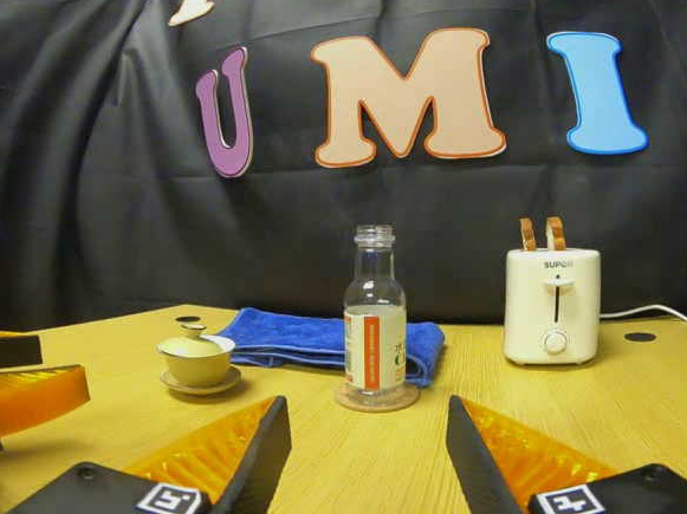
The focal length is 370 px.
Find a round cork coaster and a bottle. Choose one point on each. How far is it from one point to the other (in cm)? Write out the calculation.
Round cork coaster: at (406, 399), depth ≈ 36.4 cm
Bottle: at (374, 293), depth ≈ 34.9 cm
Gap across the image ≈ 13.9 cm
Depth gap = 36.4 - 34.9 = 1.5 cm
Distance = sqrt(gap across the image^2 + depth gap^2) = sqrt(13.9^2 + 1.5^2) = 14.0 cm
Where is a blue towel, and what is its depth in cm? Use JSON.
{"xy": [279, 338], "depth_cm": 50.6}
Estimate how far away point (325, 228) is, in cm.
74.3
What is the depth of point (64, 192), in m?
0.703
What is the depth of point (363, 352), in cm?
34.5
